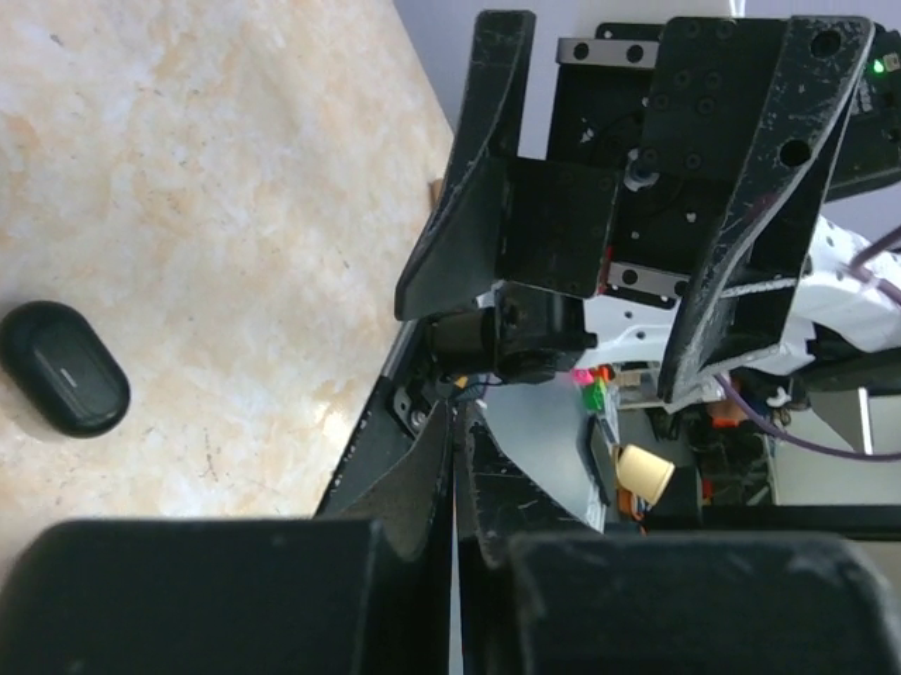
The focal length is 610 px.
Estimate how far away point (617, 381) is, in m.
1.119
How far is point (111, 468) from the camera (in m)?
0.299
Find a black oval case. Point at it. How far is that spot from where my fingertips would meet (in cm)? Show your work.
Where the fingertips would meet: at (457, 416), depth ≈ 14.9 cm
Black oval case: at (59, 364), depth ≈ 26.2 cm
Forward = object depth - fingertip depth = 26.2 - 14.9 = 11.3 cm
Right of the fingertips ≈ -17.3 cm
Down from the fingertips ≈ -0.7 cm
Total distance = √(forward² + right² + down²) = √(11.3² + (-17.3)² + (-0.7)²) = 20.7 cm
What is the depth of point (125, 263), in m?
0.321
